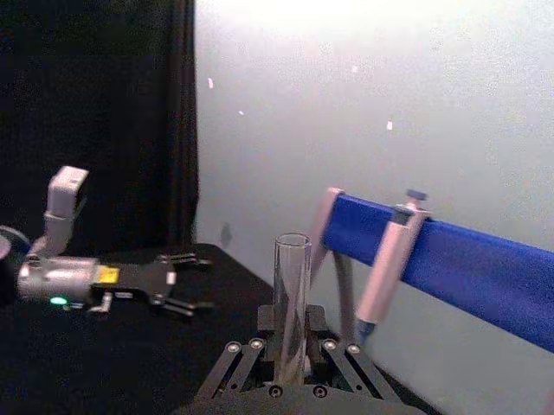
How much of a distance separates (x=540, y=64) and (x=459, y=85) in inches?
3.10

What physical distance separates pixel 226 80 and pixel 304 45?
311mm

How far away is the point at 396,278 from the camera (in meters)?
0.326

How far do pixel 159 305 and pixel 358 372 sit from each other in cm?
34.4

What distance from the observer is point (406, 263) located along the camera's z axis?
334 mm

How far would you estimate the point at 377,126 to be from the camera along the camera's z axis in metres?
0.500

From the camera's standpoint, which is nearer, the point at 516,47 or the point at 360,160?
the point at 516,47

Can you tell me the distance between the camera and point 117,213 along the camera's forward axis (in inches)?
39.61

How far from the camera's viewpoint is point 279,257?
0.142 metres

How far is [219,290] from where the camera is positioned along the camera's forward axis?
2.346 ft

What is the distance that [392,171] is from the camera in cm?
48.4

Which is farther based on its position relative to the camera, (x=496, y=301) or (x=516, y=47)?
(x=516, y=47)

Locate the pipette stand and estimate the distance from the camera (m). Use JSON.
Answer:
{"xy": [450, 260], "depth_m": 0.303}

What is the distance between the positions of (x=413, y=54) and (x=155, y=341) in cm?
55.7

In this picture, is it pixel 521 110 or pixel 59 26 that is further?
pixel 59 26

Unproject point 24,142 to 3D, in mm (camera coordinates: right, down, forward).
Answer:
(-629, -165, 848)

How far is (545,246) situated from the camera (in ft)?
1.118

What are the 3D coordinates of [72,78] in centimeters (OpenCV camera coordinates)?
(-52.5, -33.6, 87.5)
